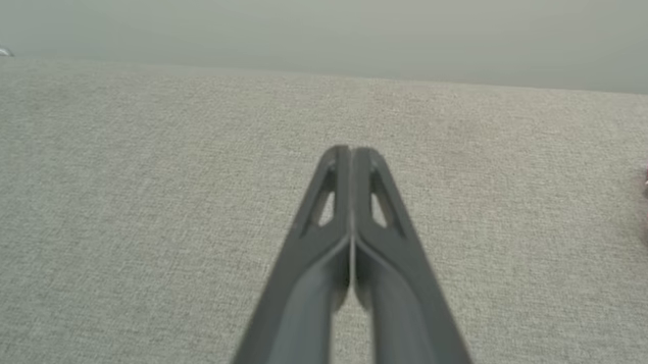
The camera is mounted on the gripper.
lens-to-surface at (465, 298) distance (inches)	10
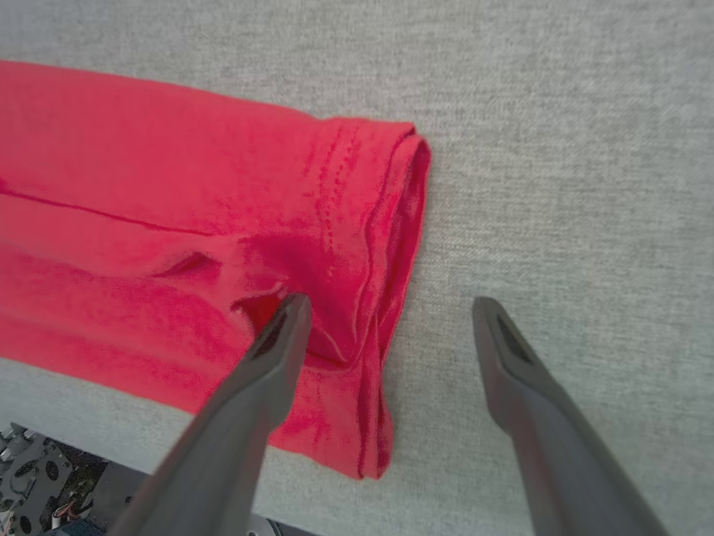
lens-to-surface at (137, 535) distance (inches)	2
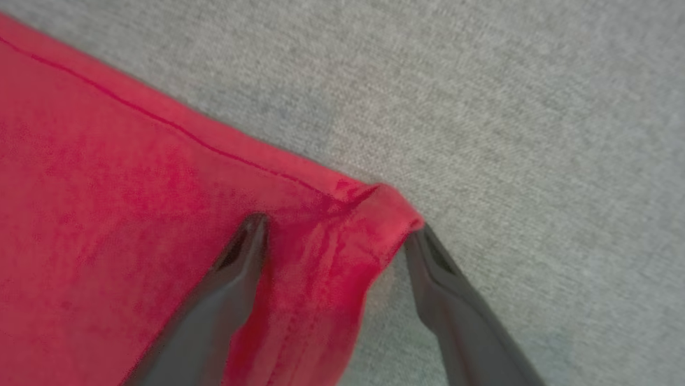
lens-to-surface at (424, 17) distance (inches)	4
